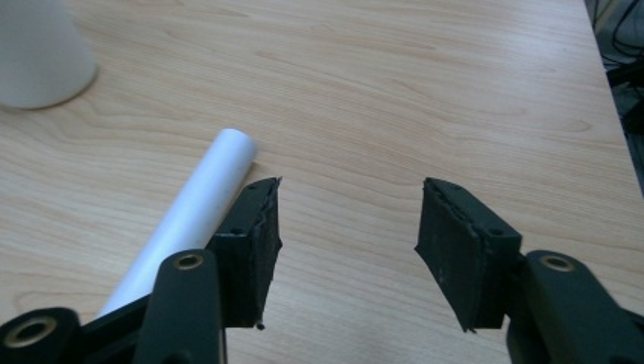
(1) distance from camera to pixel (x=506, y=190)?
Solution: About 19.5 centimeters from the camera.
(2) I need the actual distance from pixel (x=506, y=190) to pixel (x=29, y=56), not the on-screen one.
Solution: Best guess: 30.8 centimeters.
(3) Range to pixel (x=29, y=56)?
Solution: I'd say 20.9 centimeters.
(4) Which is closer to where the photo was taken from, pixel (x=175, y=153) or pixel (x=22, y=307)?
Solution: Should be pixel (x=22, y=307).
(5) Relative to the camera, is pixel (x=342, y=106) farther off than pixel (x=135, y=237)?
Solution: yes
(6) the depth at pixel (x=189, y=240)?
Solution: Roughly 15.7 centimeters from the viewpoint.
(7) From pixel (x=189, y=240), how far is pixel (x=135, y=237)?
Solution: I'd say 4.0 centimeters.
